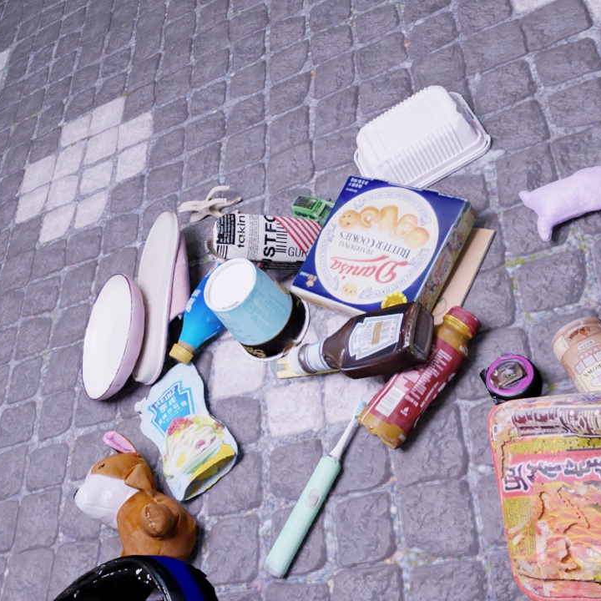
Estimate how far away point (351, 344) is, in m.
0.879
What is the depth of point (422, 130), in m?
1.029
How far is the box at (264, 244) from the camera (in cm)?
104.8
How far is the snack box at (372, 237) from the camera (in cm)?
97.6
